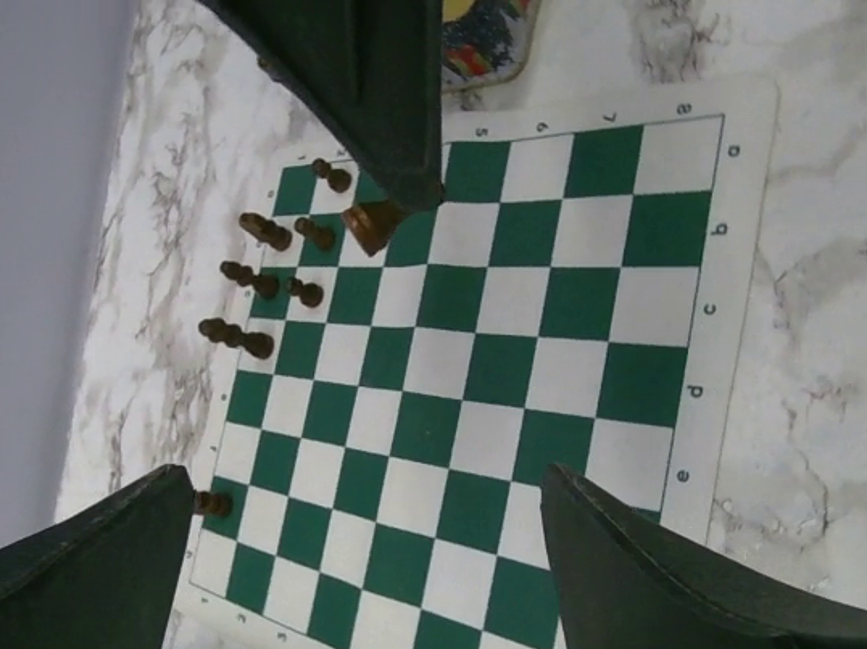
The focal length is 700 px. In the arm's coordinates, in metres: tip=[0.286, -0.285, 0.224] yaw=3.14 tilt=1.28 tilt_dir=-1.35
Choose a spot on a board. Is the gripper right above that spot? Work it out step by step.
Board: pixel (513, 347)
Going straight down, the gripper lands at: (660, 557)
Offset right in the picture ≈ -0.059 m
Offset up in the picture ≈ 0.111 m
Picture right, in the arm's axes = (cos(yaw), sin(yaw)) = (cos(3.14), sin(3.14)) = (-1.000, 0.002)
Picture up, in the arm's axes = (-sin(yaw), cos(yaw)) = (-0.002, -1.000)
Move = offset right · picture right + offset up · picture up = -0.059 · (-1.000, 0.002) + 0.111 · (-0.002, -1.000) = (0.059, -0.111) m
Target = tip + move = (0.286, -0.285) + (0.059, -0.111) = (0.345, -0.396) m
Length of the move = √(0.059² + (-0.111)²) = 0.126 m
Lined up (within 0.02 m)? 0.126 ≥ 0.02, so no
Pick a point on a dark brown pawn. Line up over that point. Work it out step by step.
Dark brown pawn: pixel (237, 272)
Going straight down, the gripper lands at: (660, 557)
Offset right in the picture ≈ -0.230 m
Offset up in the picture ≈ 0.194 m
Picture right, in the arm's axes = (cos(yaw), sin(yaw)) = (cos(3.14), sin(3.14)) = (-1.000, 0.002)
Picture up, in the arm's axes = (-sin(yaw), cos(yaw)) = (-0.002, -1.000)
Move = offset right · picture right + offset up · picture up = -0.230 · (-1.000, 0.002) + 0.194 · (-0.002, -1.000) = (0.230, -0.194) m
Target = tip + move = (0.286, -0.285) + (0.230, -0.194) = (0.516, -0.479) m
Length of the move = √(0.230² + (-0.194)²) = 0.301 m
Lined up to begin with (within 0.02 m)? 0.301 ≥ 0.02, so no
